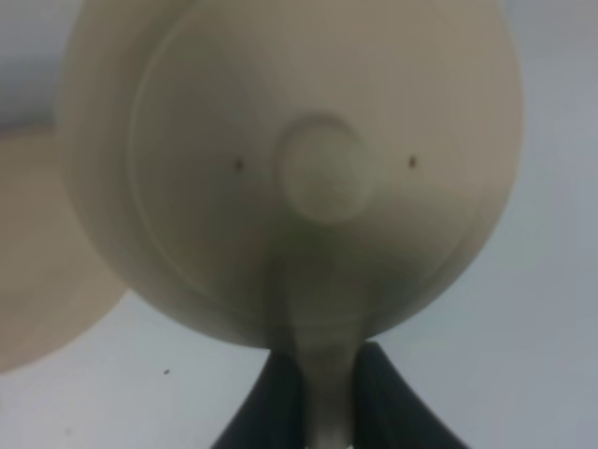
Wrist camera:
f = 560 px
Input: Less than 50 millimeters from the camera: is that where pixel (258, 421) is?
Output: no
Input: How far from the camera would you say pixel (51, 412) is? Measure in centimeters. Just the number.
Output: 26.2
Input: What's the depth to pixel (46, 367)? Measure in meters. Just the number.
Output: 0.242
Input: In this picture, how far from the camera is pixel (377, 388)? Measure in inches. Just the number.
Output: 3.8
